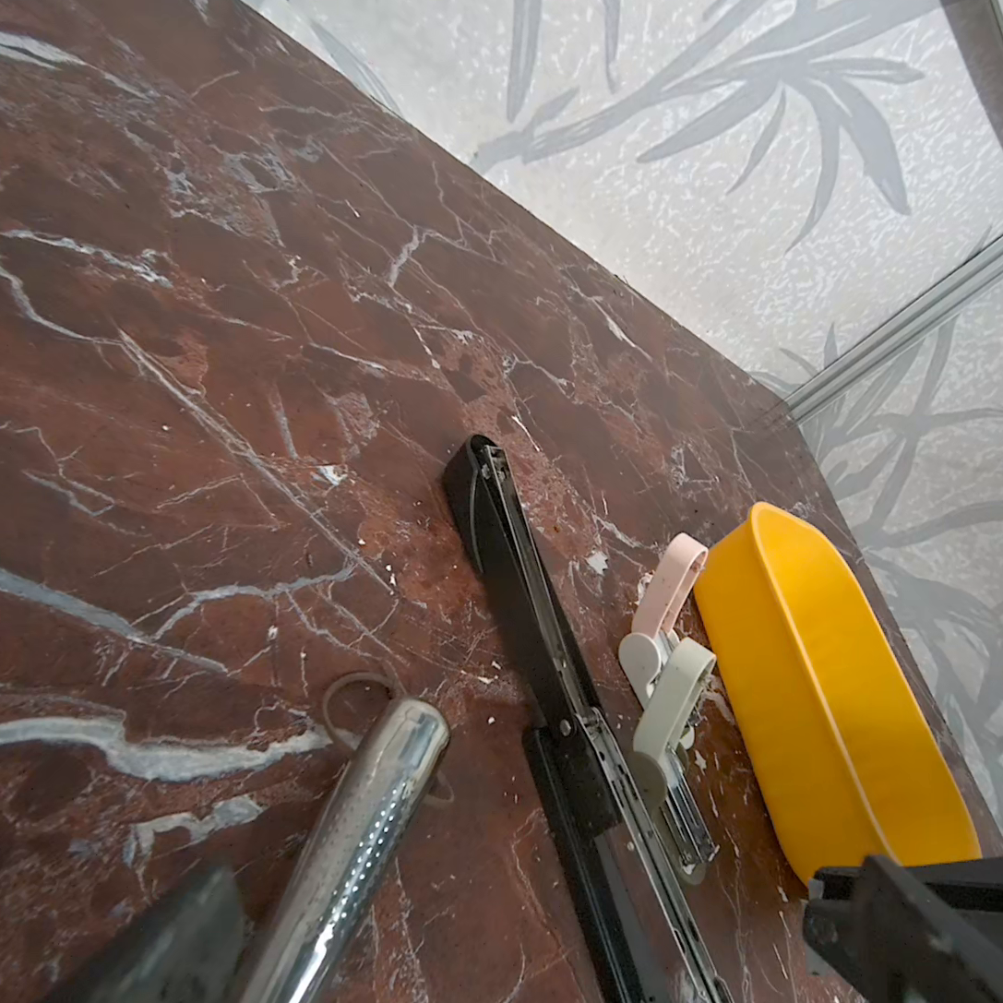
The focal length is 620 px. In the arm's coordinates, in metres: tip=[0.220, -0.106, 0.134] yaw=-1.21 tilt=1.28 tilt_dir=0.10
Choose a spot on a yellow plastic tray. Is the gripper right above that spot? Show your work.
Yellow plastic tray: at (771, 597)
Where the gripper would land: (257, 990)
Gap right in the picture ~ 0.246 m
Gap up in the picture ~ 0.204 m
Picture right, in the arm's axes = (cos(yaw), sin(yaw)) = (cos(-1.21), sin(-1.21)) = (0.353, -0.936)
Picture up, in the arm's axes = (-sin(yaw), cos(yaw)) = (0.936, 0.353)
Move = gap right * picture right + gap up * picture up = 0.246 * (0.353, -0.936) + 0.204 * (0.936, 0.353) = (0.278, -0.158) m
Target = tip + move = (0.220, -0.106) + (0.278, -0.158) = (0.498, -0.264) m
Distance to move = sqrt(0.278**2 + (-0.158)**2) = 0.320 m
Lined up (within 0.02 m)? 0.320 >= 0.02, so no
